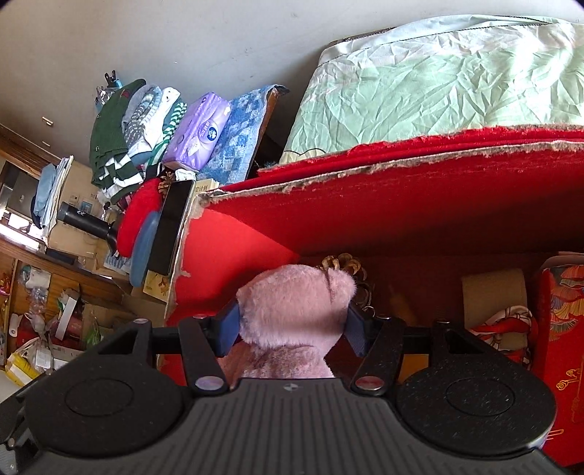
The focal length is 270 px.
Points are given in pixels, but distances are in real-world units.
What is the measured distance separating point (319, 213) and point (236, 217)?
62 millimetres

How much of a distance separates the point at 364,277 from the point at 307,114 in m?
0.242

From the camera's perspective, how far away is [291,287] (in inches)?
4.85

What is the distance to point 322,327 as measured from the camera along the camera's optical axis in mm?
117

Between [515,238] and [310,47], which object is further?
[310,47]

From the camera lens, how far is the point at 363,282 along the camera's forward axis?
19.0 cm

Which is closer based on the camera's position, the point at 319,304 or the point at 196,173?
the point at 319,304

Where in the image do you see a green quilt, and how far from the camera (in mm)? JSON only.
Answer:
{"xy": [438, 80], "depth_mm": 237}

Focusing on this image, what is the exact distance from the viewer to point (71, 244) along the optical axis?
0.817 metres

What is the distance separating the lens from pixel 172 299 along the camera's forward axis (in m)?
0.144

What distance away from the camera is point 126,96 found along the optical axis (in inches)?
17.66

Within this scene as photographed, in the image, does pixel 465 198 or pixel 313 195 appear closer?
pixel 465 198

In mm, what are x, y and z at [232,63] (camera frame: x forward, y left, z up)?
(502, 131, 382)

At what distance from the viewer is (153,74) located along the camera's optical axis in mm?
563

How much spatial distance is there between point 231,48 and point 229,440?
611 mm

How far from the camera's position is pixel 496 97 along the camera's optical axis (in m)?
0.190

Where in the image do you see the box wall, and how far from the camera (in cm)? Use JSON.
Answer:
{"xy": [402, 205], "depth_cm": 12.5}

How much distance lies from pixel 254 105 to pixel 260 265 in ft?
1.155

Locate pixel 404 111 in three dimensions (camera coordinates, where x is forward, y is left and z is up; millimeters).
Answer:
(251, -120, 134)
